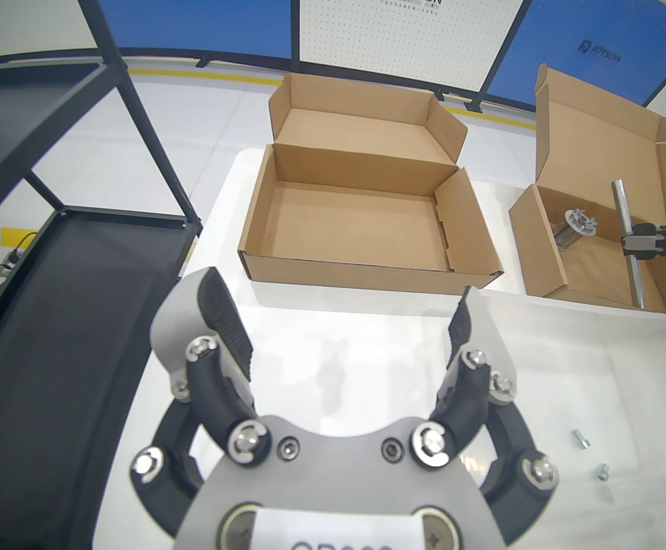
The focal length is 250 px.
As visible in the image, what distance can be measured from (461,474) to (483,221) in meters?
0.35

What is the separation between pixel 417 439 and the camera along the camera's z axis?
0.06 meters

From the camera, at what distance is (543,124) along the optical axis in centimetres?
41.8

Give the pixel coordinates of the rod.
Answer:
[626, 229]

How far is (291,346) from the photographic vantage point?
0.30 metres

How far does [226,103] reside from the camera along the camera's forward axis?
1.58 meters

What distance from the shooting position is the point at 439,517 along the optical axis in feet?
0.17

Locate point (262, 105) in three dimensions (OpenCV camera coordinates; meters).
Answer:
(-0.447, -1.129, 1.603)

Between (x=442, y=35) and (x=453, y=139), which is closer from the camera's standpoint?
(x=453, y=139)

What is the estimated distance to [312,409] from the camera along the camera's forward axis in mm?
269

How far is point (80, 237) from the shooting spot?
1.900 ft

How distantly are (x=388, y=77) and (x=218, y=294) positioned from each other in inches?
86.88

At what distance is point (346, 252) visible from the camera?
37.6 centimetres

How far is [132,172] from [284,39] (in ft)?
4.30

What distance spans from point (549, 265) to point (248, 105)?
73.79 inches

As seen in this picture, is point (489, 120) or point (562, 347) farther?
point (489, 120)

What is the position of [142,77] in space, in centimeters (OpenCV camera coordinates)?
(-135.9, -143.8, 166.5)

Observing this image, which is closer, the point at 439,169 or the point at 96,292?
the point at 439,169
